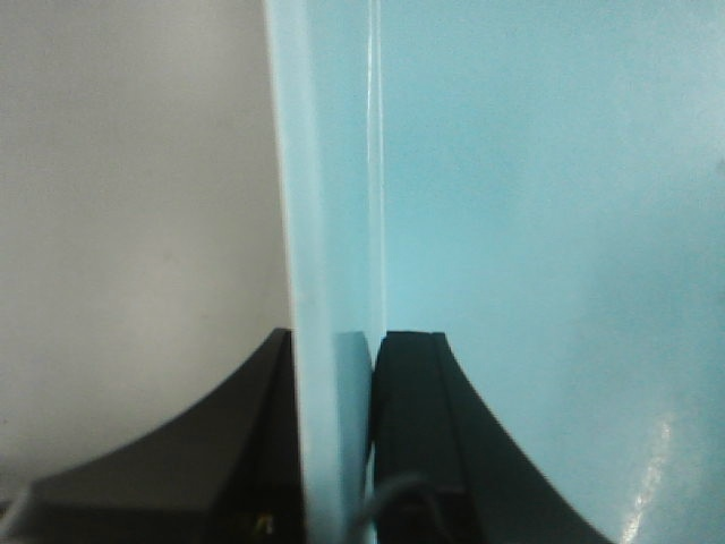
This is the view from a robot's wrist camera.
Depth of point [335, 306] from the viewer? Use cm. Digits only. 9.9
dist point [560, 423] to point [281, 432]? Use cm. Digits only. 16.4
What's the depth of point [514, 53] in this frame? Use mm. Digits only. 188
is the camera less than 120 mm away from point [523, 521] yes
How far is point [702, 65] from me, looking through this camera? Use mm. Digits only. 178
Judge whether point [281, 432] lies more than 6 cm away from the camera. yes
